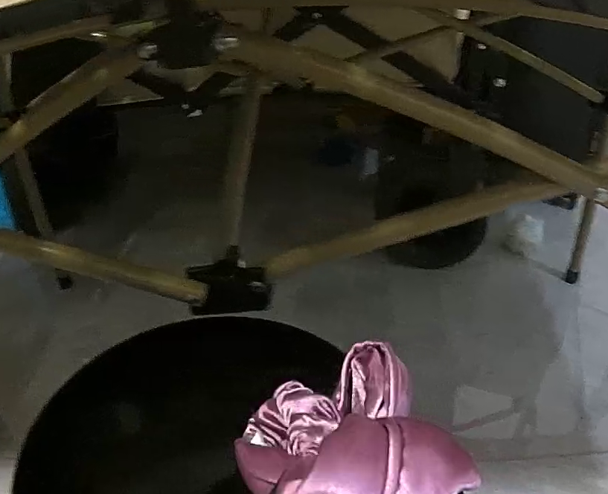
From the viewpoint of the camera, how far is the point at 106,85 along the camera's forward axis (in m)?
0.262

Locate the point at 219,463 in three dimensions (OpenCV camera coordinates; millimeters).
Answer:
(-71, 171, 418)

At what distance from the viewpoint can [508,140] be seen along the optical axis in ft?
0.810

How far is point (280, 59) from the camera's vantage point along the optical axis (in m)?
0.235

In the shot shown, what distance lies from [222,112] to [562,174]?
122.3cm

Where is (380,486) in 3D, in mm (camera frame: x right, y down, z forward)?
(15, 49, 105)

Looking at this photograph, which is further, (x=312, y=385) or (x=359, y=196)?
(x=359, y=196)

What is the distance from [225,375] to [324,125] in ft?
2.995

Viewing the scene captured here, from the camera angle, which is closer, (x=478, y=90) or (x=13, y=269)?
(x=478, y=90)

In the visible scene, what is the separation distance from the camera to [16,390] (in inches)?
27.20

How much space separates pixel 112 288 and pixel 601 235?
33.62 inches

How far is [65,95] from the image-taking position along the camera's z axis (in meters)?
0.265

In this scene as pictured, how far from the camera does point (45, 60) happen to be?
27.90 inches

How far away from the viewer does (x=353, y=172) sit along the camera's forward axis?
112.4 centimetres

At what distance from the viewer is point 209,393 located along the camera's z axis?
384mm

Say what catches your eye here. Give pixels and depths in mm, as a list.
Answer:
- black bin [129,435]: 364 mm

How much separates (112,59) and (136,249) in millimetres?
731

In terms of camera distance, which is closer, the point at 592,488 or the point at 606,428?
the point at 592,488
